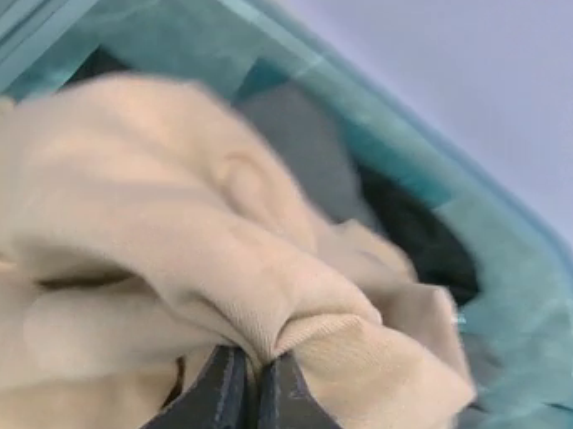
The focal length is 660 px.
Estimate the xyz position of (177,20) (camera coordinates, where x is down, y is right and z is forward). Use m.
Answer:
(-0.098, -0.055, 0.342)

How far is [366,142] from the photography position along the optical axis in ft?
1.119

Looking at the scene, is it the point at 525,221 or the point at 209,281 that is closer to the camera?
the point at 209,281

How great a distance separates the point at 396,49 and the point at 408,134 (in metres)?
0.080

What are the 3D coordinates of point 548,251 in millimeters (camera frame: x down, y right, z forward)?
(20, 139, 346)

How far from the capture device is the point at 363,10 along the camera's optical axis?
388 mm

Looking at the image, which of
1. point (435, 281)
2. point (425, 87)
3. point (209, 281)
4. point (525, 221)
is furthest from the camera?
point (425, 87)

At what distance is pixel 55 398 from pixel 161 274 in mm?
50

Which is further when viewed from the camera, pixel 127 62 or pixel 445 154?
pixel 127 62

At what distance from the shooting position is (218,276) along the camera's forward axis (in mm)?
136

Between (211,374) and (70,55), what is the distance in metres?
0.286

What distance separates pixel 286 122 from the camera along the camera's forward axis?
0.325m

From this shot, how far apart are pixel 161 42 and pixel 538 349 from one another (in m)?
0.265

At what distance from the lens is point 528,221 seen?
0.348m

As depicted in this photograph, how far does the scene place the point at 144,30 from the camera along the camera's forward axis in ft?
1.160

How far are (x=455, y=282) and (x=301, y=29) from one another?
16.6cm

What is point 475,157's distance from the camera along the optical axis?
41.9cm

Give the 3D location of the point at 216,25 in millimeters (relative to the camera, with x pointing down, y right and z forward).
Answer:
(-93, -35, 333)

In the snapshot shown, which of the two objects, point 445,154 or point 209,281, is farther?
point 445,154

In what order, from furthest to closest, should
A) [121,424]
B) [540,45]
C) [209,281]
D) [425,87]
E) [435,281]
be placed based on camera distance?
[425,87], [435,281], [540,45], [121,424], [209,281]

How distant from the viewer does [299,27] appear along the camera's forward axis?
32.8 cm

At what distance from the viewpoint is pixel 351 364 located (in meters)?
0.143
